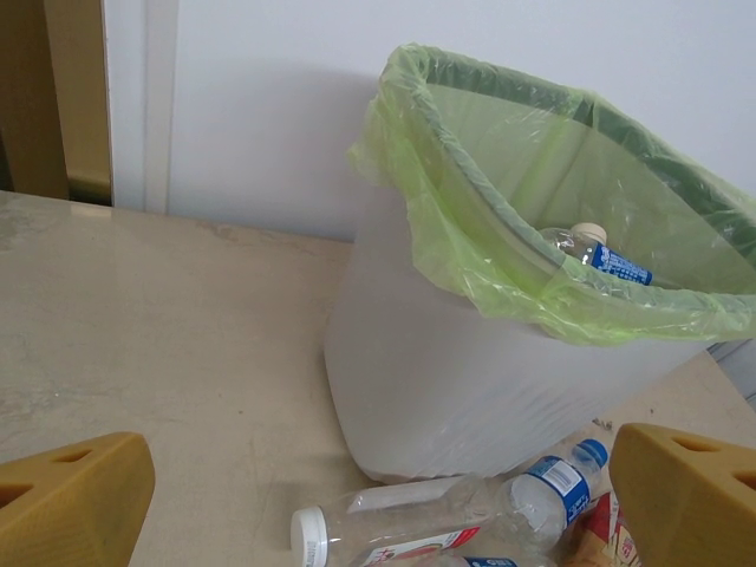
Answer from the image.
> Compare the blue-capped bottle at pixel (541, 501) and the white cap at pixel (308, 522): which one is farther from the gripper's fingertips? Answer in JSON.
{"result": "blue-capped bottle"}
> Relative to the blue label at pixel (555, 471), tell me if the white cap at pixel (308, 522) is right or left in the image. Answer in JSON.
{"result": "left"}
